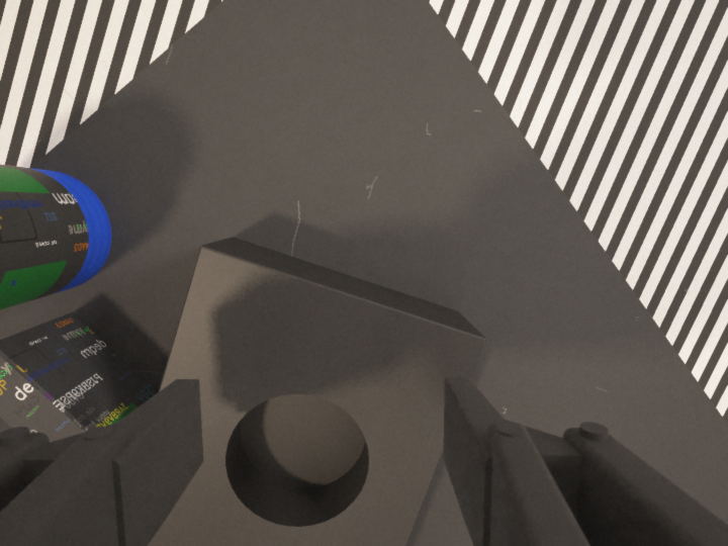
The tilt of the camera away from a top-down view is 9 degrees.
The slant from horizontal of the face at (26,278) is 90 degrees.
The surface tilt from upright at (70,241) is 0 degrees.
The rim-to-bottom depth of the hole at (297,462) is 0.020 m.
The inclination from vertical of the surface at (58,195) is 0 degrees.
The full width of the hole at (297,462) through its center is 0.045 m.
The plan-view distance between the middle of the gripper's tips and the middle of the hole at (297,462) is 0.027 m.
